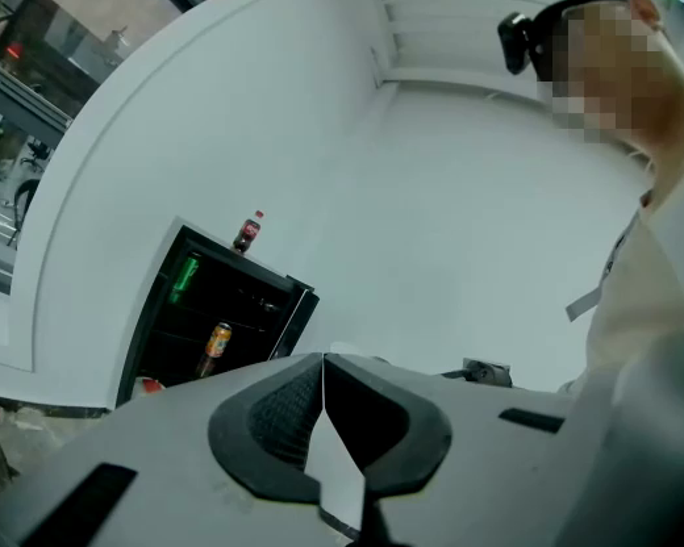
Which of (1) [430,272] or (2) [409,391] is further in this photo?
(1) [430,272]

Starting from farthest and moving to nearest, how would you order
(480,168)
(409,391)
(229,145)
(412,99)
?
(412,99) > (480,168) > (229,145) > (409,391)

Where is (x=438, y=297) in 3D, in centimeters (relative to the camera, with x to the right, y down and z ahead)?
(40.4, 10.4, 80.4)

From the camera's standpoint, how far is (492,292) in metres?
0.74

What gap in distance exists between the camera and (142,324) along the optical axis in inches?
10.89

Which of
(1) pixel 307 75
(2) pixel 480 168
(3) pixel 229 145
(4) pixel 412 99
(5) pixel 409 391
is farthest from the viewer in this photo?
(4) pixel 412 99

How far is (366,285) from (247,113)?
86.2 cm

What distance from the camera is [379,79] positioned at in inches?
44.95

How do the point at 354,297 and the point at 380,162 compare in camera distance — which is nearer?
the point at 354,297

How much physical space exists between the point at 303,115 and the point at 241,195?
19.88 inches

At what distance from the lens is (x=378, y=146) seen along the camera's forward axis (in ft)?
3.54

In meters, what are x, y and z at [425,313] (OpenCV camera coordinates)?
(0.347, 0.168, 0.803)

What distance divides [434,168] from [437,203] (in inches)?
8.73

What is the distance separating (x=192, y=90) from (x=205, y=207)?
399 mm

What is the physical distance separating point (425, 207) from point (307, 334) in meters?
0.83

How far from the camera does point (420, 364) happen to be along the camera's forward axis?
75.7 centimetres

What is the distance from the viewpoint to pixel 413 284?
0.84 m

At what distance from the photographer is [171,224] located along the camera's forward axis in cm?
48.5

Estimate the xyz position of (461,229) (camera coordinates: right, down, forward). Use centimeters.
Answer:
(54.9, -19.3, 84.3)

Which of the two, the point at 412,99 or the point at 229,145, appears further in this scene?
the point at 412,99

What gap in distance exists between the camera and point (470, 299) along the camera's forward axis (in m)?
0.77

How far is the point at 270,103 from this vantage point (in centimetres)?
60.5
